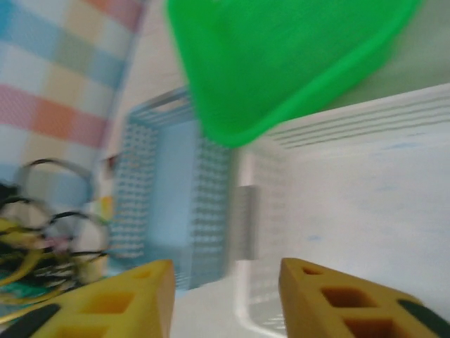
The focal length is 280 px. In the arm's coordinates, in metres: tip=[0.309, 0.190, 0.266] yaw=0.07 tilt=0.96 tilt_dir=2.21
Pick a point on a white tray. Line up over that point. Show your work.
White tray: at (365, 197)
Where the gripper would land: (376, 261)
Gap right in the image ≈ 0.000 m
Gap up in the image ≈ 0.066 m
Image right, in the arm's axes = (cos(yaw), sin(yaw)) = (cos(0.07), sin(0.07)) = (0.998, 0.070)
Image up, in the arm's axes = (-sin(yaw), cos(yaw)) = (-0.070, 0.998)
Move = gap right · image right + gap up · image up = 0.000 · (0.998, 0.070) + 0.066 · (-0.070, 0.998) = (-0.005, 0.066) m
Goal = tip + move = (0.309, 0.190) + (-0.005, 0.066) = (0.304, 0.256) m
Length of the move = √((-0.005)² + 0.066²) = 0.066 m
Lined up before moving (within 0.02 m)? 0.066 ≥ 0.02, so no
